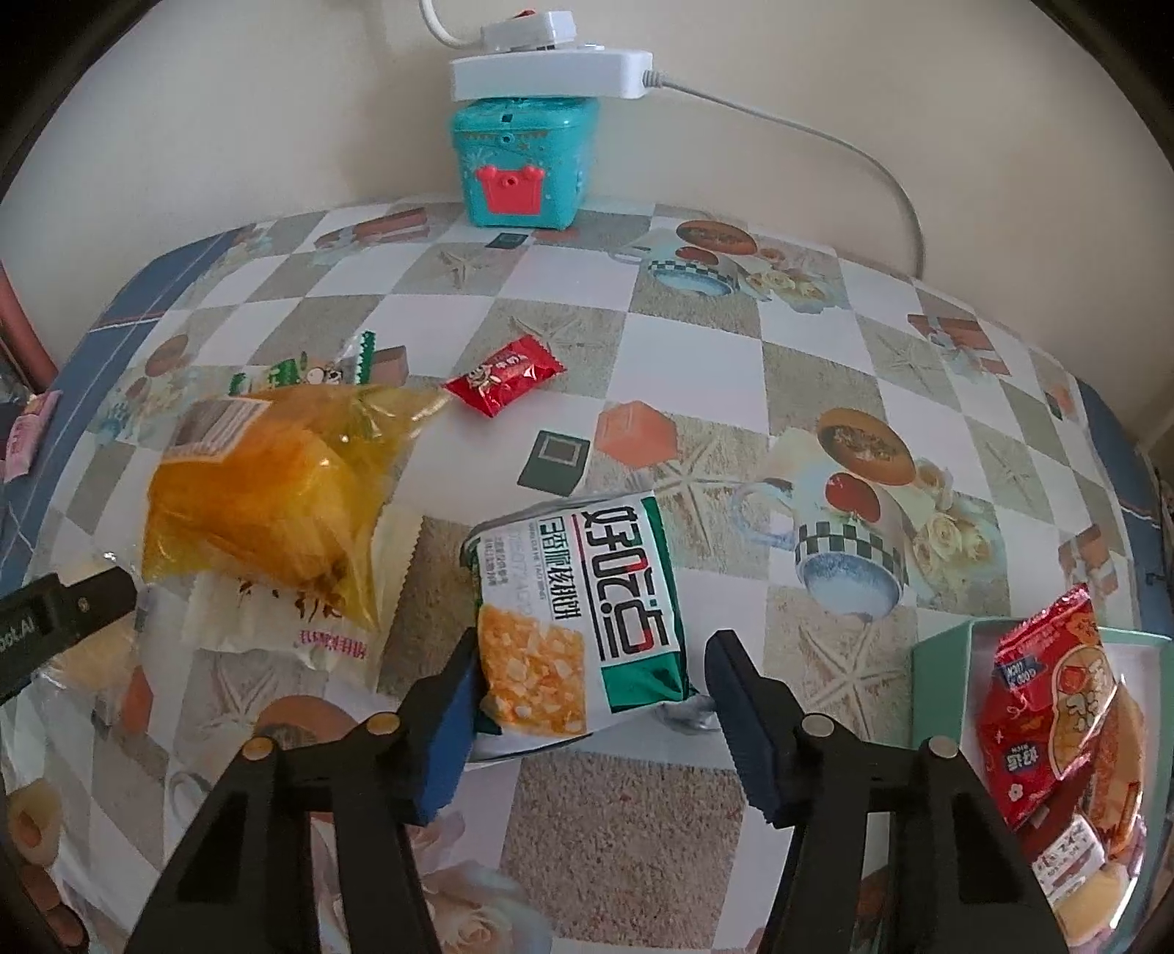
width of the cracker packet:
0.049 m
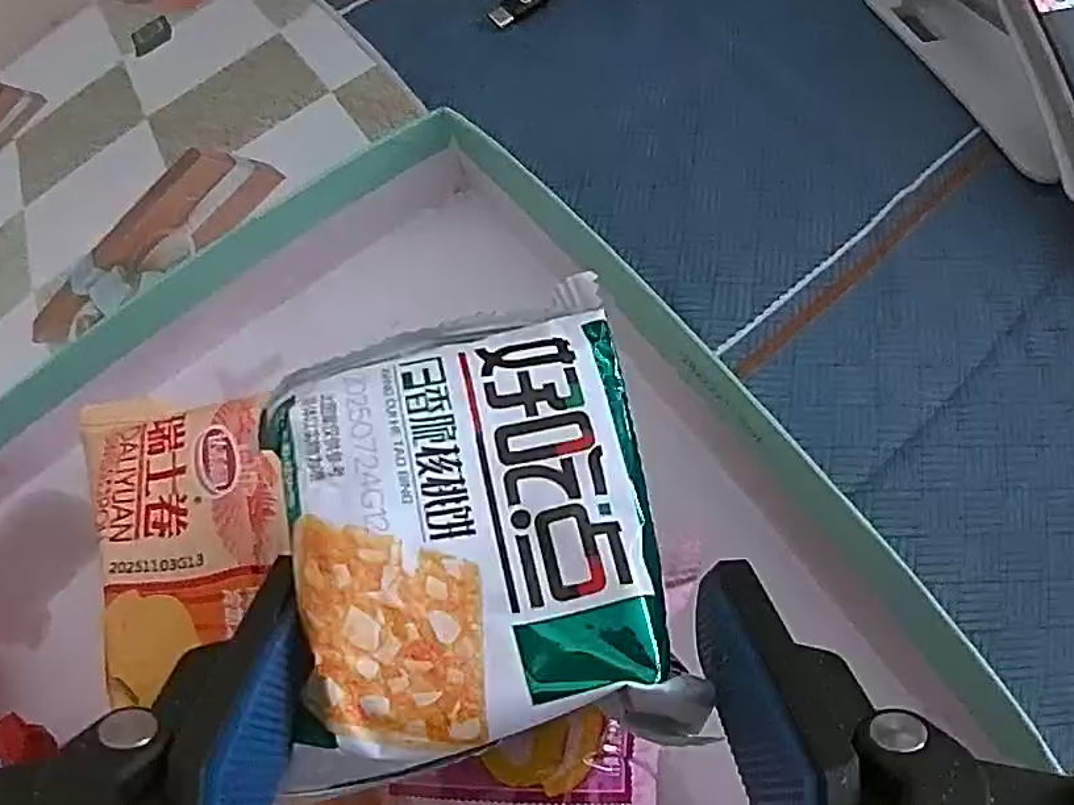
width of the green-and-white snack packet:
0.049 m
